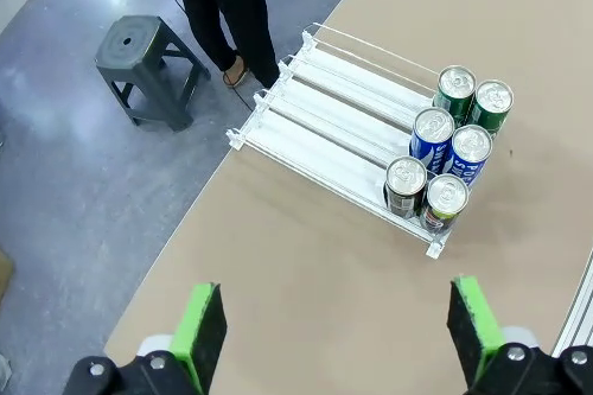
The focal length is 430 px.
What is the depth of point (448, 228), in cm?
56.7
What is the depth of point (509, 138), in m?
0.658
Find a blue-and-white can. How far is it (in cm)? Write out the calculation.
Location: (434, 122)
Endpoints: (413, 135), (450, 143)
Size in the image = √((450 − 413)² + (143 − 135)²) = 38 px
Real size ≈ 4.8 cm
Distance from the camera = focal length × real size / size in the image = 430 × 4.8 / 38 = 54.3 cm
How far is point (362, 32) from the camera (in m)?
0.770
